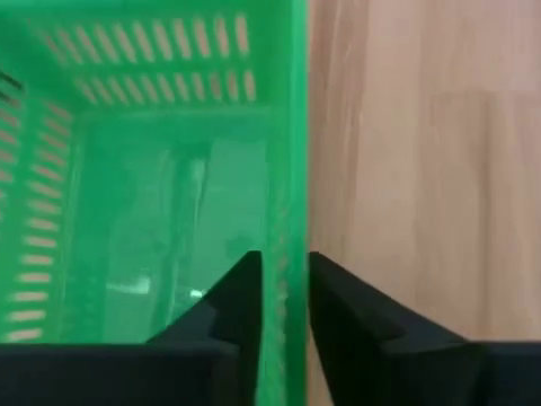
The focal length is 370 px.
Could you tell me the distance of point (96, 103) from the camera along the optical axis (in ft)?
0.512

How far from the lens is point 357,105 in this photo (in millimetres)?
165

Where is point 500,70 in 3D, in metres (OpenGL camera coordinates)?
(0.101, 0.058, -0.165)

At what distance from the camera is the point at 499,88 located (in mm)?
164

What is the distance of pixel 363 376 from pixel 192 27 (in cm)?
11.7

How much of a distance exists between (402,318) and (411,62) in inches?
5.43

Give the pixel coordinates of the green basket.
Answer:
(122,169)

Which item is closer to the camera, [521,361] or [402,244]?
[521,361]

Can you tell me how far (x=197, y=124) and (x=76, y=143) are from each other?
0.183 feet

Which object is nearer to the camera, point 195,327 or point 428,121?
point 195,327

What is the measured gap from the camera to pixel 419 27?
6.76 inches

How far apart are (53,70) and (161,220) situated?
72 mm

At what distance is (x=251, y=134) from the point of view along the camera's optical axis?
15.7 centimetres

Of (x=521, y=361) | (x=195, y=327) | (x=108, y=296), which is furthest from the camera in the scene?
(x=108, y=296)

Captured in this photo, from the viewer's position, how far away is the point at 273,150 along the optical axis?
146mm

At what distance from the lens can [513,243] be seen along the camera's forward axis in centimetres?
14.9

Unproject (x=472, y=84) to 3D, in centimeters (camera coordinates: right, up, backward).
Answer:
(8.8, 5.2, -16.5)

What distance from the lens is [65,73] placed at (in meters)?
0.140
